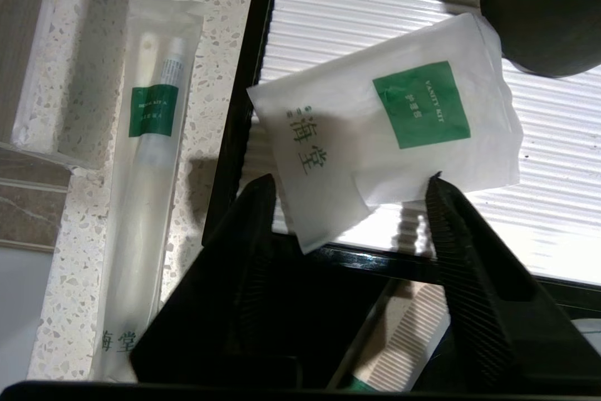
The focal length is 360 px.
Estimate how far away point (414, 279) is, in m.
0.14
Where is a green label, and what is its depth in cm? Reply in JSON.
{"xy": [418, 93], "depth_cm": 12.8}
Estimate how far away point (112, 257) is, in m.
0.18
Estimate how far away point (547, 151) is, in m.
0.15
